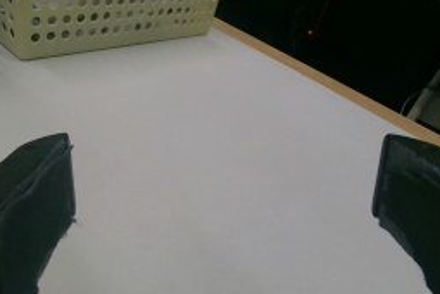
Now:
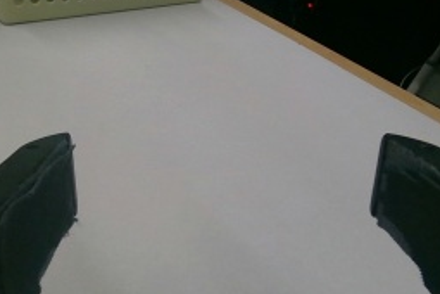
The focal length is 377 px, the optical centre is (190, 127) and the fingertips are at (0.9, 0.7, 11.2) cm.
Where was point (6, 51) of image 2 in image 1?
[23, 86]
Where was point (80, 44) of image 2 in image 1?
[93, 78]
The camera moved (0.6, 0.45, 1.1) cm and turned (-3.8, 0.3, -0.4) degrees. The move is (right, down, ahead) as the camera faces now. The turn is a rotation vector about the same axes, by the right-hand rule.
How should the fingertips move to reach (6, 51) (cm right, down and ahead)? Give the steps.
Match in image 1: (23, 86)
Lens distortion: small, but the parallax is too slight for a reliable depth
Depth by eye ≈ 29.4 cm
Right of the camera ≈ -14.5 cm
Down from the camera ≈ -6.0 cm
Offset = (right, down, depth) - fingertips = (-14.5, -6.0, 29.4) - (0.9, 0.7, 11.2) = (-15.4, -6.7, 18.2) cm
Between the fingers? no
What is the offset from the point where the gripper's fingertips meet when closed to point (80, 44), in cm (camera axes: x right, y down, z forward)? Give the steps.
Match in image 1: (93, 78)
Lens distortion: small
Without the rotation = (93, 78) rotated by (3.8, -0.3, 0.4) degrees = (90, 52)
Shift in x = 90 - 80 = 10 px
Pixels from centre = 90 - 190 = -100 px
Depth = (focal length * move right - pixels from centre * move ahead) / shift = (377 * 0.6 - (-100) * 1.1) / 10 = (226.2 - (-110)) / 10 = 336.2 / 10 = 33.6 cm
Right of the camera = (x - centre x) * depth / focal length = (80 - 190) * 33.6 / 377 = -9.8 cm
Down from the camera = (y - centre y) * depth / focal length = (44 - 127) * 33.6 / 377 = -7.4 cm
Offset = (right, down, depth) - fingertips = (-9.8, -7.4, 33.6) - (0.9, 0.7, 11.2) = (-10.7, -8.1, 22.4) cm
Between the fingers? no
